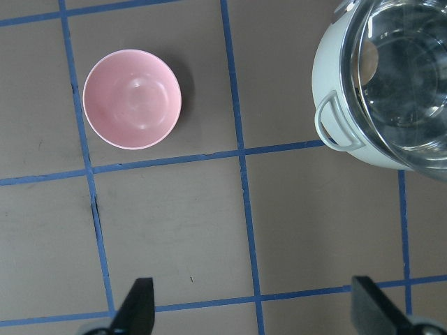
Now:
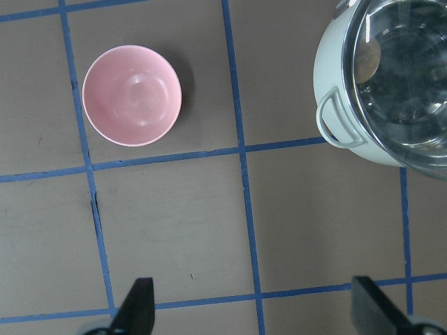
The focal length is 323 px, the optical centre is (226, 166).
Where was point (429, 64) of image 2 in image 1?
[425, 68]
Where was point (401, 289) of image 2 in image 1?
[401, 291]
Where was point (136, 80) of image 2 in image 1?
[136, 84]
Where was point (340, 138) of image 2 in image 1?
[338, 141]
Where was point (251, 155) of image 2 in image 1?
[250, 158]
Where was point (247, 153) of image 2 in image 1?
[246, 156]
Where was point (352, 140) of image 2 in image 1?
[350, 143]
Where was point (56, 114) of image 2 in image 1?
[57, 117]
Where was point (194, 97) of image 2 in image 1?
[194, 100]
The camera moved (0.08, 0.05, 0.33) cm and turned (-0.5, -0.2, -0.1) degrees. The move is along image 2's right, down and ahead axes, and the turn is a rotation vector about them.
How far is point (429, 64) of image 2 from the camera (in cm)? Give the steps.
In image 1: (425, 68)
Lens distortion: small
Without the rotation = (425, 68) rotated by (0.5, 0.2, 0.1) degrees = (427, 65)
Parallax in x = 427 - 429 = -2 px, too small to triangulate
Depth by eye ≈ 43.6 cm
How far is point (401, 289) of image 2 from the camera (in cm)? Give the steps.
In image 1: (401, 291)
Lens distortion: small
Without the rotation = (401, 291) rotated by (0.5, 0.2, 0.1) degrees = (402, 288)
Parallax in x = 402 - 401 = 1 px, too small to triangulate
Depth by eye ≈ 51.3 cm
